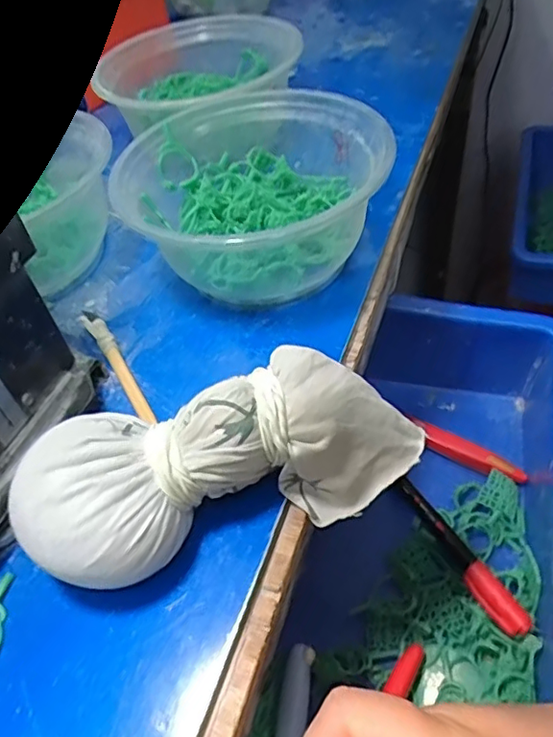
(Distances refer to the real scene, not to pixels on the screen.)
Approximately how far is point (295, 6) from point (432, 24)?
5.91 inches

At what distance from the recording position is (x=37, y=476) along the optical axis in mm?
185

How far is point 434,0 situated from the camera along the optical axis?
0.546 meters

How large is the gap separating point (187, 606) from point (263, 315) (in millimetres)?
144

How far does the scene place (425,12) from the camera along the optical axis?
527 mm

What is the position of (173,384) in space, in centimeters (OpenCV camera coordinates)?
(-4.8, 0.7, 26.6)

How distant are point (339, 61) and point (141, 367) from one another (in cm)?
34.5

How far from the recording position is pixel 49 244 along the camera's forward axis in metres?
0.315

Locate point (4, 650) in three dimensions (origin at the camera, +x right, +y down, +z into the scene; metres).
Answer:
(-0.093, 0.096, 0.195)

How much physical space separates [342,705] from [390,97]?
1.317 feet

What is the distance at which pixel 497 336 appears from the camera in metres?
0.370

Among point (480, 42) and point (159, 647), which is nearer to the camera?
point (159, 647)

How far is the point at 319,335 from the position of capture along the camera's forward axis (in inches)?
10.76

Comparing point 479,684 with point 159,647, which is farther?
point 479,684

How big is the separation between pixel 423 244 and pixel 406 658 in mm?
734

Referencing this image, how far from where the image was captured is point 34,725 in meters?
0.179

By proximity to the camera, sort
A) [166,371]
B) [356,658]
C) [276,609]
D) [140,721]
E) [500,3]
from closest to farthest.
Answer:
[140,721] → [276,609] → [166,371] → [356,658] → [500,3]

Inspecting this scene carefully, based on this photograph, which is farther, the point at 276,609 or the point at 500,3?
the point at 500,3

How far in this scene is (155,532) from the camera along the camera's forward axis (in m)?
0.188

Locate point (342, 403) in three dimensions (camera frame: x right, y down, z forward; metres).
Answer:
(0.024, 0.013, 0.206)

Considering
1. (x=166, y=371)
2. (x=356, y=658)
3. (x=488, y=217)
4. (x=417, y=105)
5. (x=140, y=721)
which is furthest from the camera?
(x=488, y=217)

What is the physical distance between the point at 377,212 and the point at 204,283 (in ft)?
0.383

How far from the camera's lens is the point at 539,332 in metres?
0.358
